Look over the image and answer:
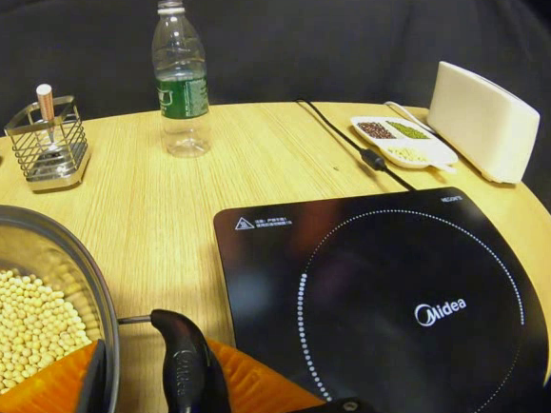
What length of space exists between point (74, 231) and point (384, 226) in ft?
0.937

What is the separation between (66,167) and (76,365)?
0.287 meters

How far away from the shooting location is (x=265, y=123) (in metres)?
0.485

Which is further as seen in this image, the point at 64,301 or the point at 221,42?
the point at 221,42

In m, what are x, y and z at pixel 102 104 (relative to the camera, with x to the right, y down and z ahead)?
(-0.322, -0.238, 0.499)

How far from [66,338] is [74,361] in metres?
0.072

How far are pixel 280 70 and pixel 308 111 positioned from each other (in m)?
0.127

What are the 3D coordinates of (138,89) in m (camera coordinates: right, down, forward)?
(-0.245, -0.262, 0.508)

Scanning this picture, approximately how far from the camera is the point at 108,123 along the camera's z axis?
1.519ft

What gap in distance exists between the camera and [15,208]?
14.9cm

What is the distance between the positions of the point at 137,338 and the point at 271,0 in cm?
62.8

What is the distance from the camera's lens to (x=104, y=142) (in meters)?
0.403

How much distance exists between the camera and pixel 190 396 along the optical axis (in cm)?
8.7

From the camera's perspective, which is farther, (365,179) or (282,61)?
(282,61)

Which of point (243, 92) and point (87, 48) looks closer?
point (87, 48)

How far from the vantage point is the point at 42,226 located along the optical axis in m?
0.148

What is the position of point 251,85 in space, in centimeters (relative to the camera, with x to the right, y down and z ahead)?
(-2.9, -27.4, 57.6)

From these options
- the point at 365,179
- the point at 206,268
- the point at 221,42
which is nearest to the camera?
the point at 206,268

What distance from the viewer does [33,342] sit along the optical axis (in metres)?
0.133

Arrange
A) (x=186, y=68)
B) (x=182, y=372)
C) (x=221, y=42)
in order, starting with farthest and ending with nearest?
1. (x=221, y=42)
2. (x=186, y=68)
3. (x=182, y=372)

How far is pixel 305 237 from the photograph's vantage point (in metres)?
0.222

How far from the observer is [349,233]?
0.755ft

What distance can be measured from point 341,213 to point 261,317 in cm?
11.9
